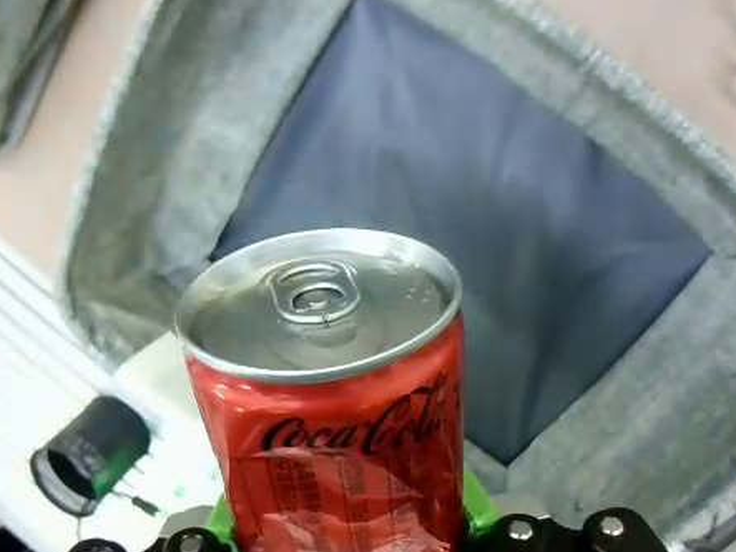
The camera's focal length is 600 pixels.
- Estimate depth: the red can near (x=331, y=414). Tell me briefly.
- 94 millimeters from the camera.
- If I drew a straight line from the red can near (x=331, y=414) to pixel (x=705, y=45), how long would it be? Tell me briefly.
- It comes to 252 millimeters.
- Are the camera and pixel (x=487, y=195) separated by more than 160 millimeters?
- Yep
